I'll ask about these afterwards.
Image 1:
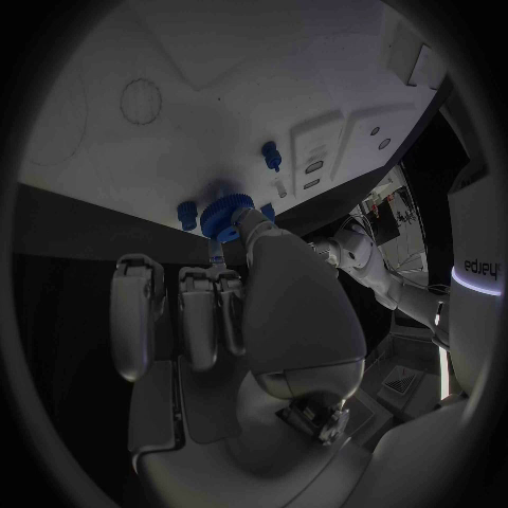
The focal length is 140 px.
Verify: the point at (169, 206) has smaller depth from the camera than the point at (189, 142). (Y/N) N
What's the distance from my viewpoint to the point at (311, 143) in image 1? 11.0cm
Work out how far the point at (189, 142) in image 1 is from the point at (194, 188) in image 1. 4.7cm
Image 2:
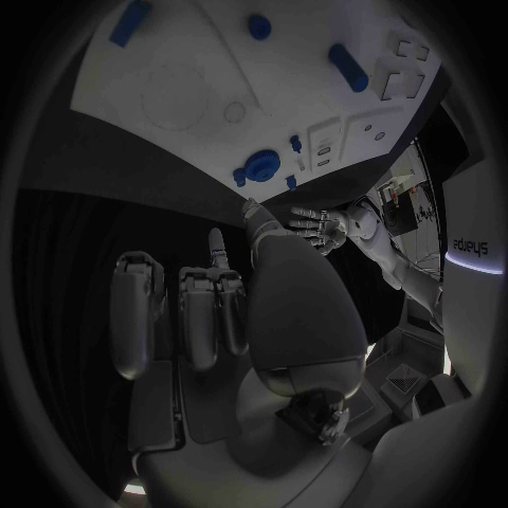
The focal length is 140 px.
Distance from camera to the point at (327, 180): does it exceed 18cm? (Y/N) Y
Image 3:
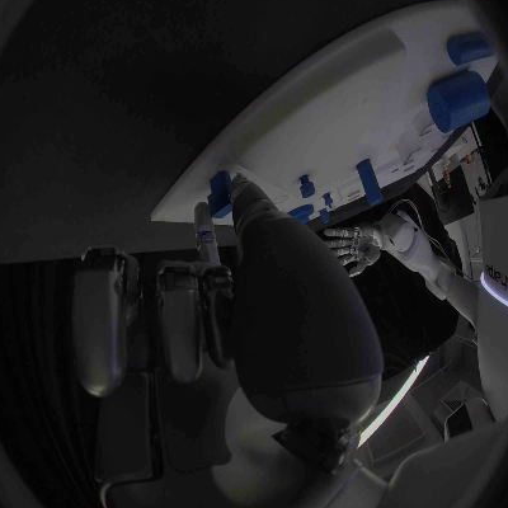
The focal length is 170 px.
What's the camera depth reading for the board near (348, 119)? 8.3cm
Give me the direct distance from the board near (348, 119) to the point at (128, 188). 15.8cm
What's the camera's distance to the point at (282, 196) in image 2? 38.4cm
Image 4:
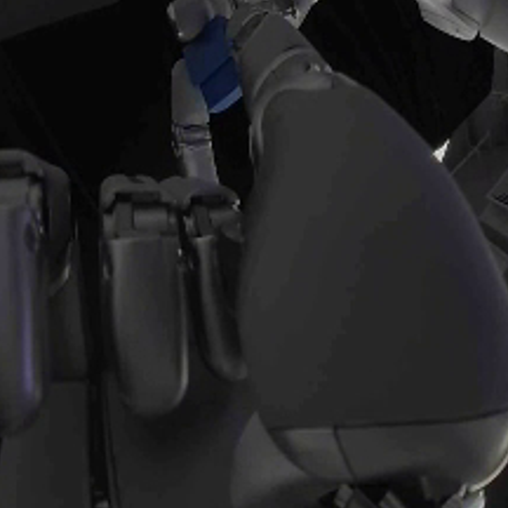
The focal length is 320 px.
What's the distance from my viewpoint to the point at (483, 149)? 305.4cm
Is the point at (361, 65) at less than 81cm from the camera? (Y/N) N
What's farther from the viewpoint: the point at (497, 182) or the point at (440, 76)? The point at (497, 182)
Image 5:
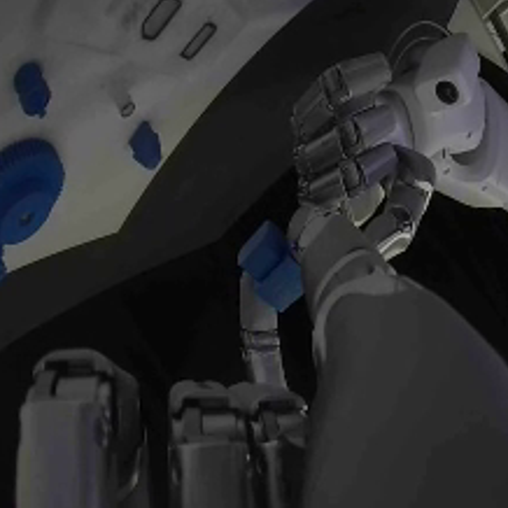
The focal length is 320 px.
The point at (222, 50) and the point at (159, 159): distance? 7.6cm
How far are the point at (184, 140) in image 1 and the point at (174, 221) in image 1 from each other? 10.0cm
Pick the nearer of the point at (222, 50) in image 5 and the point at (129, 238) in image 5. The point at (222, 50) in image 5
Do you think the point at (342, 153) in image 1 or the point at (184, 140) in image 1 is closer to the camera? The point at (184, 140) in image 1
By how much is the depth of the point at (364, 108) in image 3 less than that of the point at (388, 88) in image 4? 105.6cm
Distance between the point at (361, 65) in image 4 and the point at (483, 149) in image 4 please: 304.4cm
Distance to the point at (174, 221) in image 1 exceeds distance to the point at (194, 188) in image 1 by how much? 3.5cm
